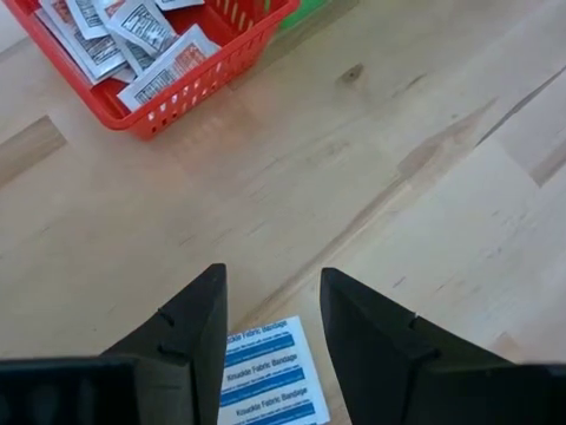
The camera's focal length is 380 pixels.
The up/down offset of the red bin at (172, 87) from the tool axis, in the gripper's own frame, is 5.1 cm up.
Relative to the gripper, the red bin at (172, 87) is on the left.
